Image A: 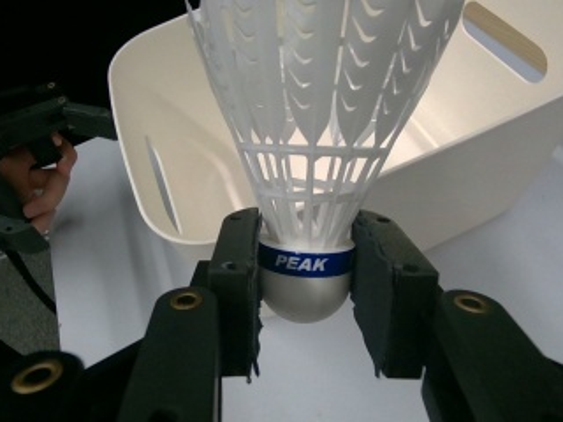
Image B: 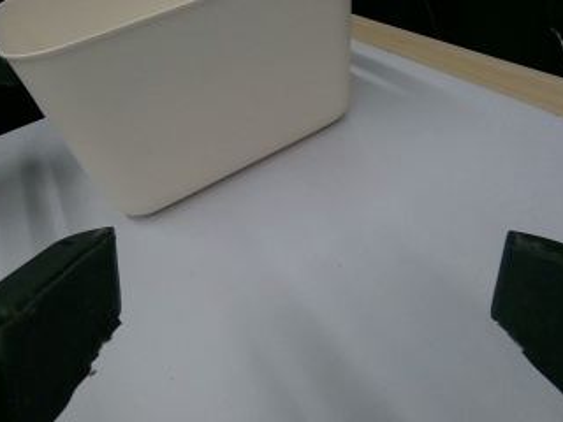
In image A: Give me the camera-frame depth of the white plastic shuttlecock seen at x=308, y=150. 6.5 cm.
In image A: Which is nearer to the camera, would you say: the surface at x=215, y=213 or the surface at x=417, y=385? The surface at x=417, y=385.
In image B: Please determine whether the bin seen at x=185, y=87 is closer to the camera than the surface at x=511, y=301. No.
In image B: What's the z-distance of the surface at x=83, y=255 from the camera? 7.4 cm.
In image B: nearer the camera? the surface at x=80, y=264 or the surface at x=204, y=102 The surface at x=80, y=264.
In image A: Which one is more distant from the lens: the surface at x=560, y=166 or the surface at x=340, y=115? The surface at x=560, y=166.
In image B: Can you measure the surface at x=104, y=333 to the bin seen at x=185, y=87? 21.1 cm.
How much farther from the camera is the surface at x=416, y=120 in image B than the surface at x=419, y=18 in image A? 29.1 cm.
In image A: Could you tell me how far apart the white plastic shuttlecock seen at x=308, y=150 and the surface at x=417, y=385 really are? 24.4 cm.
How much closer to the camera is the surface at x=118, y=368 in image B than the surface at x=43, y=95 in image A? 4.0 cm.
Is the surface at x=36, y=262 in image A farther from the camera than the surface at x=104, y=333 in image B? Yes.
